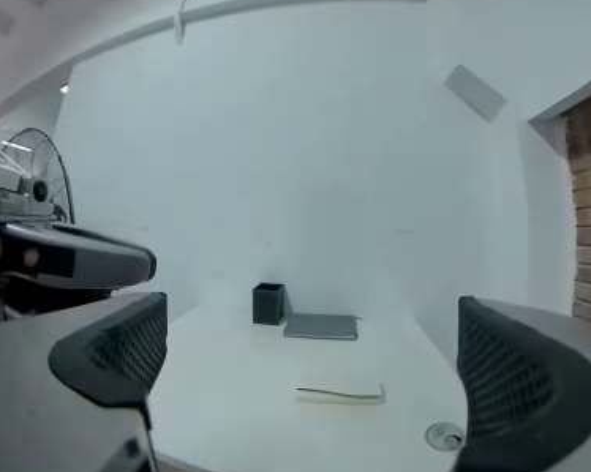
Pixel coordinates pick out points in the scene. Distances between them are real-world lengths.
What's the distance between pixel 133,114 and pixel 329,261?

1253 millimetres.

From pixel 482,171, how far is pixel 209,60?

1346 millimetres.

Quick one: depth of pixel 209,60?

943 millimetres.

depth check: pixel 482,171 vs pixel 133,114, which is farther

Pixel 133,114.

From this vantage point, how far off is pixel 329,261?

894 millimetres.

